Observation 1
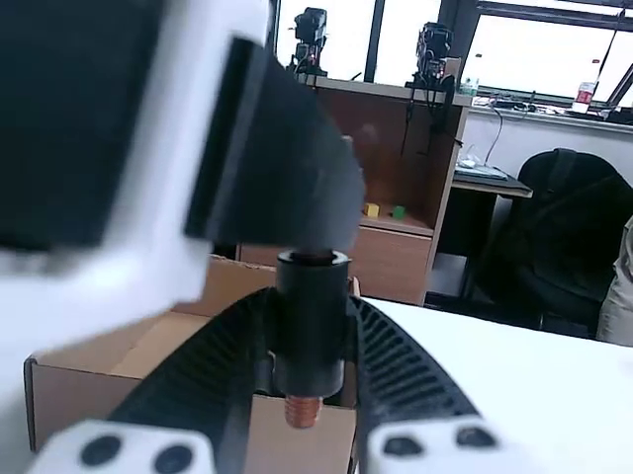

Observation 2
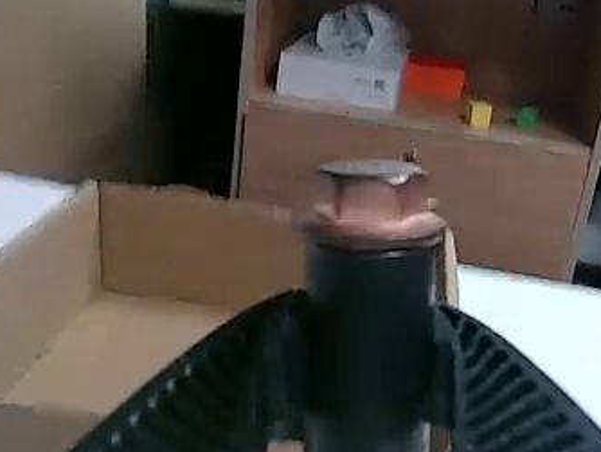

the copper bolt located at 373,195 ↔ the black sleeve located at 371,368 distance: 0.025 m.
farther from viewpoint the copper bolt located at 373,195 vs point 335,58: Point 335,58.
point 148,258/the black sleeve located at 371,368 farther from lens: Point 148,258.
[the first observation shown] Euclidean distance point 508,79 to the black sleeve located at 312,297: 1.856 m.
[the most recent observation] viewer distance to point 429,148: 1.009 m.
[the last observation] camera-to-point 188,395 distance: 0.107 m.
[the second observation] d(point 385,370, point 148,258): 0.231 m.
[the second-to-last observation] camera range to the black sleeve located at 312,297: 0.118 m.
